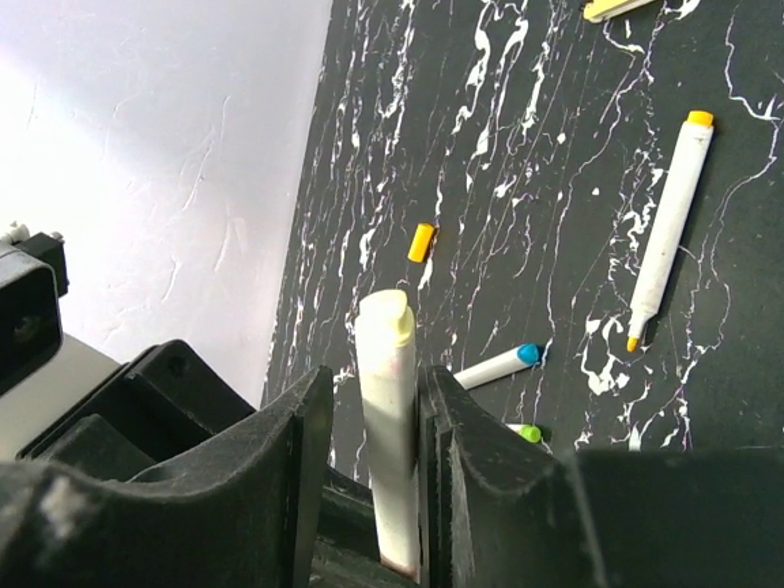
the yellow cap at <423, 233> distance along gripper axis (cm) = 24.0
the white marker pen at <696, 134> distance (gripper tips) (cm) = 18.8
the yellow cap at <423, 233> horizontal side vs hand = right
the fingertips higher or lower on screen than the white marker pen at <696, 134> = lower
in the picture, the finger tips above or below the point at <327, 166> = below
